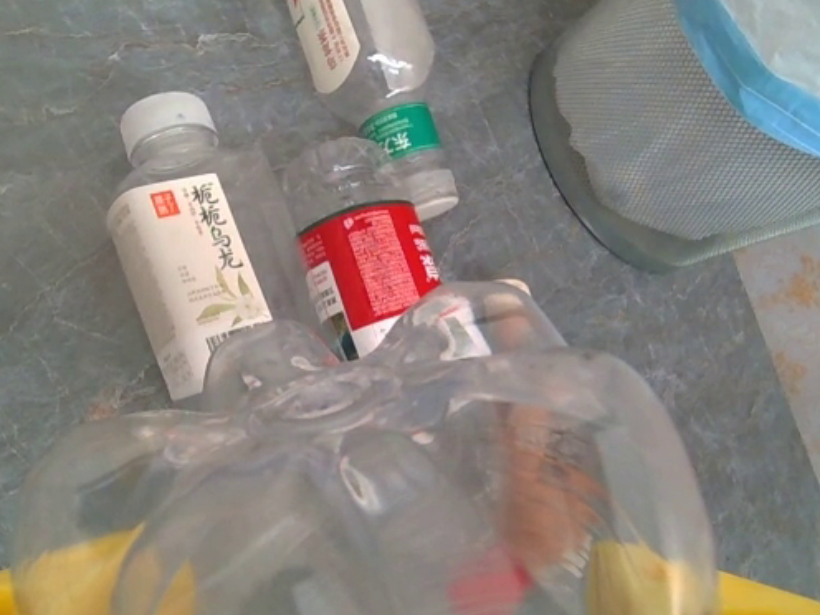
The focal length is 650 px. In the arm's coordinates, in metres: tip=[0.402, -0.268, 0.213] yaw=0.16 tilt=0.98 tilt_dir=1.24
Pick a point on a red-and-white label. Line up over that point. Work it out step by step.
Red-and-white label: at (371, 263)
Spot straight below the gripper: (93, 574)
Offset right in the picture ≈ 0.089 m
Offset up in the picture ≈ 0.130 m
Picture right, in the arm's axes = (cos(yaw), sin(yaw)) = (cos(0.16), sin(0.16)) = (0.987, 0.159)
Picture up, in the arm's axes = (-sin(yaw), cos(yaw)) = (-0.159, 0.987)
Move = offset right × picture right + offset up × picture up = 0.089 × (0.987, 0.159) + 0.130 × (-0.159, 0.987) = (0.067, 0.142) m
Goal = tip + move = (0.402, -0.268) + (0.067, 0.142) = (0.469, -0.126) m
Distance to move = √(0.067² + 0.142²) = 0.157 m
Already lined up (within 0.02 m)? 0.157 ≥ 0.02, so no
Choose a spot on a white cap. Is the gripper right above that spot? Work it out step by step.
White cap: at (169, 109)
Spot straight below the gripper: (93, 574)
Offset right in the picture ≈ -0.005 m (measured parallel to the ground, though from here the point appears right of the landing spot)
Offset up in the picture ≈ 0.184 m
Picture right, in the arm's axes = (cos(yaw), sin(yaw)) = (cos(0.16), sin(0.16)) = (0.987, 0.159)
Picture up, in the arm's axes = (-sin(yaw), cos(yaw)) = (-0.159, 0.987)
Move = offset right × picture right + offset up × picture up = -0.005 × (0.987, 0.159) + 0.184 × (-0.159, 0.987) = (-0.034, 0.181) m
Goal = tip + move = (0.402, -0.268) + (-0.034, 0.181) = (0.368, -0.087) m
Distance to move = √((-0.034)² + 0.181²) = 0.184 m
Lined up (within 0.02 m)? 0.184 ≥ 0.02, so no
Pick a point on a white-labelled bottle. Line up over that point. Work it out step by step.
White-labelled bottle: at (202, 233)
Spot straight below the gripper: (93, 574)
Offset right in the picture ≈ 0.013 m
Offset up in the picture ≈ 0.126 m
Picture right, in the arm's axes = (cos(yaw), sin(yaw)) = (cos(0.16), sin(0.16)) = (0.987, 0.159)
Picture up, in the arm's axes = (-sin(yaw), cos(yaw)) = (-0.159, 0.987)
Move = offset right × picture right + offset up × picture up = 0.013 × (0.987, 0.159) + 0.126 × (-0.159, 0.987) = (-0.007, 0.126) m
Goal = tip + move = (0.402, -0.268) + (-0.007, 0.126) = (0.395, -0.142) m
Distance to move = √((-0.007)² + 0.126²) = 0.126 m
Already lined up (within 0.02 m)? 0.126 ≥ 0.02, so no
